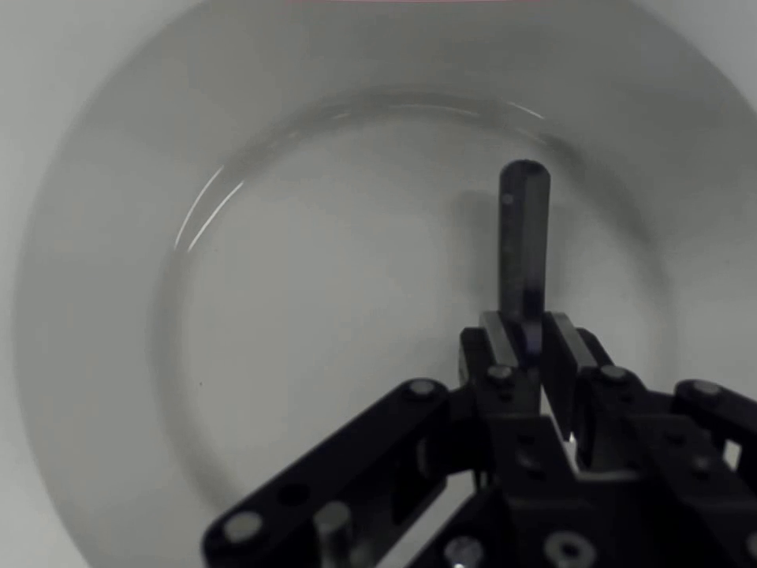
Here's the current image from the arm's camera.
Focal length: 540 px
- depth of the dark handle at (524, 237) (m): 0.166
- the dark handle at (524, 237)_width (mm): 14
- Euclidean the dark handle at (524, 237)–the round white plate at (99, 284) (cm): 14.1
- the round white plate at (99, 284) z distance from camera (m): 0.181
